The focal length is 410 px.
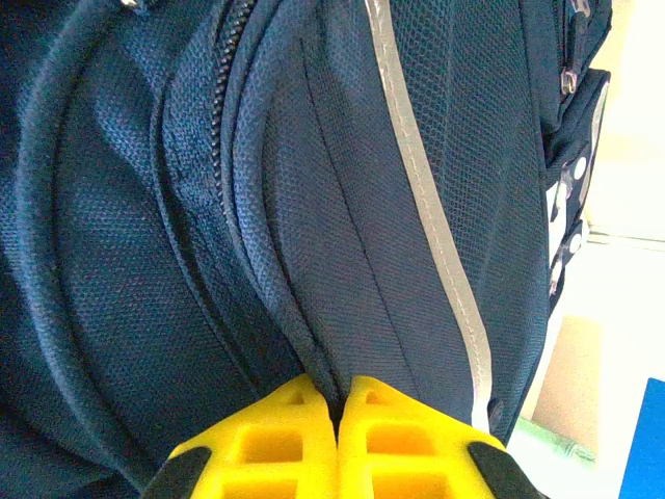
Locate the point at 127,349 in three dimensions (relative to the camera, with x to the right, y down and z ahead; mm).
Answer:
(-46, 23, 91)

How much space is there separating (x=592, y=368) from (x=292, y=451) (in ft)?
2.67

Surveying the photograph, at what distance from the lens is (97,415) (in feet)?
0.29

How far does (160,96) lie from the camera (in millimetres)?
82

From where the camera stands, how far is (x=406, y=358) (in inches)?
4.85

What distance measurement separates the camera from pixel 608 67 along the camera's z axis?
468mm

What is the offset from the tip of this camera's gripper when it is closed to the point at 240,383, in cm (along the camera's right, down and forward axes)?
(-2.5, -0.1, 0.7)

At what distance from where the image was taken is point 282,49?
0.08 meters

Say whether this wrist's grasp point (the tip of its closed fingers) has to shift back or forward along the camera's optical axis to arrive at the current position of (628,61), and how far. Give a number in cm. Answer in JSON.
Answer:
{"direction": "forward", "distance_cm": 36.1}

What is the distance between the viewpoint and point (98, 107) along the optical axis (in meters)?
0.08

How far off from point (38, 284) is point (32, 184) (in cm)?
2.0

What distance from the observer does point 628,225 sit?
0.76 metres

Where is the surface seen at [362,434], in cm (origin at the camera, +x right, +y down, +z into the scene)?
(0.5, 3.1, 6.7)

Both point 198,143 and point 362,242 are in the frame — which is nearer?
point 198,143

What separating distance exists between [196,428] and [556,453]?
0.54 m

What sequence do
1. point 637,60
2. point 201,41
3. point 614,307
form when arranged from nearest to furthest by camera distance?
point 201,41, point 637,60, point 614,307

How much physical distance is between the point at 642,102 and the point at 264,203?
1.958 ft

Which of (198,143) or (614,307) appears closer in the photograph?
(198,143)

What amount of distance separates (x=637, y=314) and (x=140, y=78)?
86.4 centimetres

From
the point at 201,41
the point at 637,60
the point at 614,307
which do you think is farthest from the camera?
the point at 614,307

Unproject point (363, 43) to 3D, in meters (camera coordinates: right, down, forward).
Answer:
(0.007, -0.045, 0.090)

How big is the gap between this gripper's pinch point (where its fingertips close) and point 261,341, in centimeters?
2.3

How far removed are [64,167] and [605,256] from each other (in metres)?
0.90

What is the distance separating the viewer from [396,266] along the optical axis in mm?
112

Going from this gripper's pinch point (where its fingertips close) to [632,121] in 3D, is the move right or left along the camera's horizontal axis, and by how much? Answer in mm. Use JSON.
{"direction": "right", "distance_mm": 389}

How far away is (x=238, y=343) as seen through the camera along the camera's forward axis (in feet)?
0.32

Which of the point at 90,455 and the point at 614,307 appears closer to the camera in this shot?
the point at 90,455
